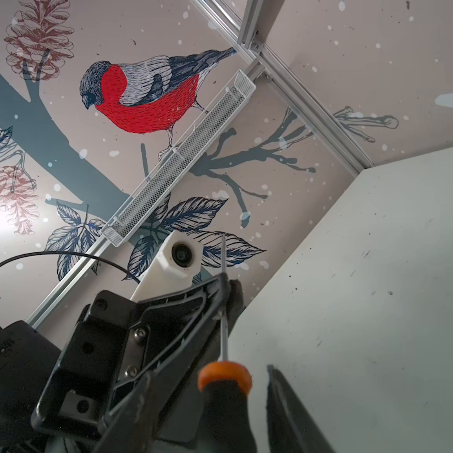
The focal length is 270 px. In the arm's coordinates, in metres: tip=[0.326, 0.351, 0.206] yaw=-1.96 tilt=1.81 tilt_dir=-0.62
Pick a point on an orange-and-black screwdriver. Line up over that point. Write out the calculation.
Orange-and-black screwdriver: at (225, 407)
Going straight down, the gripper lands at: (209, 382)
Gap right in the image ≈ 0.005 m
Gap up in the image ≈ -0.014 m
Image right, in the arm's axes = (cos(yaw), sin(yaw)) = (cos(-1.96), sin(-1.96)) = (-0.379, -0.925)
Image up, in the arm's axes = (-sin(yaw), cos(yaw)) = (0.925, -0.379)
Move = gap right · image right + gap up · image up = 0.005 · (-0.379, -0.925) + (-0.014) · (0.925, -0.379) = (-0.015, 0.001) m
Goal = tip + move = (0.326, 0.351) + (-0.015, 0.001) = (0.311, 0.352) m
Length of the move = √((-0.015)² + 0.001²) = 0.015 m
Lined up already (within 0.02 m)? 0.015 < 0.02, so yes
